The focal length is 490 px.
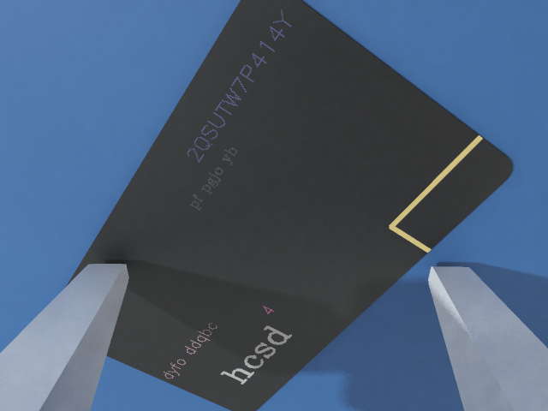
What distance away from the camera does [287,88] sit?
3.03 inches

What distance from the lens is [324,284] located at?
98 millimetres

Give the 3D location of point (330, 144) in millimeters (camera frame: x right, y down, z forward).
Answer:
(9, -10, 82)

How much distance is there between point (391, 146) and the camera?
8.2 cm

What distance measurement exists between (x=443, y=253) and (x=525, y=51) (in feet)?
0.127

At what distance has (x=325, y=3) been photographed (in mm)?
71

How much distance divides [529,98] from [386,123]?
0.023 m

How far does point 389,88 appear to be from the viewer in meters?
0.077

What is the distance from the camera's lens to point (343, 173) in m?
0.085

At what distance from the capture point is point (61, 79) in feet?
0.255

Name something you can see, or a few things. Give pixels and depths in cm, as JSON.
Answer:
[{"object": "card", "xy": [281, 205], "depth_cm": 8.8}]

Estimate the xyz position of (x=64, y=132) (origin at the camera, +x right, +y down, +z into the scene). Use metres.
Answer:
(-0.036, -0.012, 0.083)

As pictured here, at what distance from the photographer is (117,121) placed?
0.081 m
